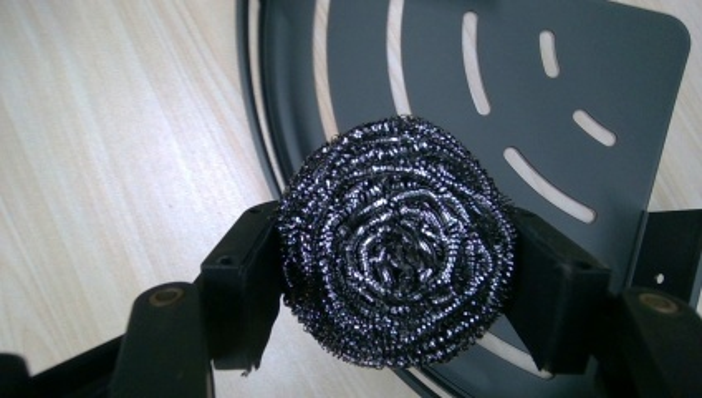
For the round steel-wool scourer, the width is 49 mm.
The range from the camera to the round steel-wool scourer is 68 mm.
